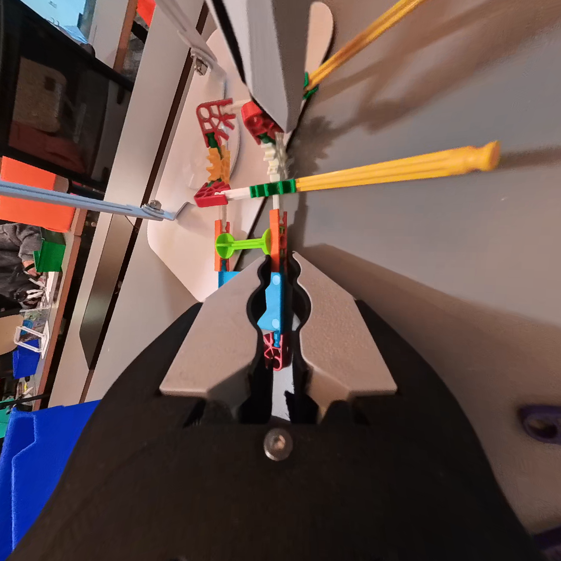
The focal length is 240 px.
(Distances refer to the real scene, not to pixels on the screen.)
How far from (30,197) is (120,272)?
0.699ft

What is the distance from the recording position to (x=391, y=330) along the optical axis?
0.081 metres

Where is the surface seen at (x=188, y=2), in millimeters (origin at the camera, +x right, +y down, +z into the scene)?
(-105, -319, 270)

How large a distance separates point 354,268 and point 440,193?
0.164ft

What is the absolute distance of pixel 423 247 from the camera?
0.356 ft

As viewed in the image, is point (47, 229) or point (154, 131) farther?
point (47, 229)

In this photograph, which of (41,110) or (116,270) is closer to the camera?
(116,270)

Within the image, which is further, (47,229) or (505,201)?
(47,229)

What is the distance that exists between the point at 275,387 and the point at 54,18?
22.616 ft

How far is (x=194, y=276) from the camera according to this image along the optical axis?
0.215 m

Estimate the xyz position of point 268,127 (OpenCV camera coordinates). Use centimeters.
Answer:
(-0.6, -7.3, 11.2)

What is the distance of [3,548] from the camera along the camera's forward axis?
0.694ft

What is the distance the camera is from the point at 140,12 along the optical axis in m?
2.119

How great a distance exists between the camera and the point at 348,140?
136 millimetres

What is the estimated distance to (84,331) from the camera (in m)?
0.416

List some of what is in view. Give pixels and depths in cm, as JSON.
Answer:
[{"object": "blue panel", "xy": [273, 303], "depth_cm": 14.6}, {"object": "orange bar", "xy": [277, 240], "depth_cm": 13.9}]

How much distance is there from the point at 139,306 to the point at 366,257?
0.276 meters

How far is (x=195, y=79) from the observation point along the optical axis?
0.239m
